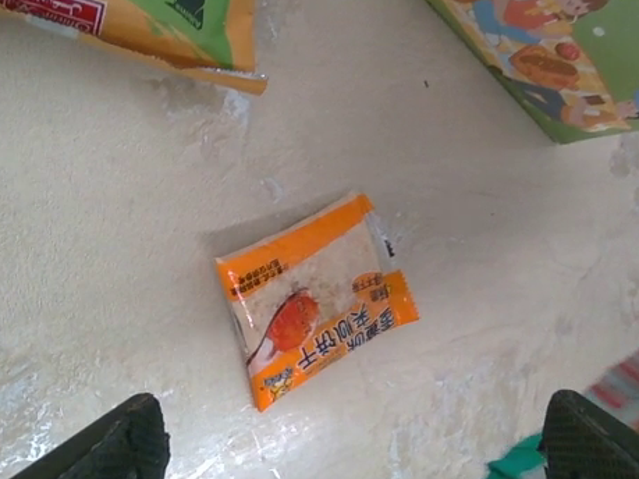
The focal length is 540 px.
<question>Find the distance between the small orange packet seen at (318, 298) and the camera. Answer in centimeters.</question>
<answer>26.2 cm</answer>
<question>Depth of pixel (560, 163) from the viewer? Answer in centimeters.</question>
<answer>40.9 cm</answer>
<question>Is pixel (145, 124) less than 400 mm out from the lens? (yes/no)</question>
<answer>Yes</answer>
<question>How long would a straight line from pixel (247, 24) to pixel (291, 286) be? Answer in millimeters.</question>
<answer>116 mm</answer>
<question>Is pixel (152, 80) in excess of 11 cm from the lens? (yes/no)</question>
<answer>Yes</answer>
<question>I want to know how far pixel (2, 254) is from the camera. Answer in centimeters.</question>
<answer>20.1 cm</answer>
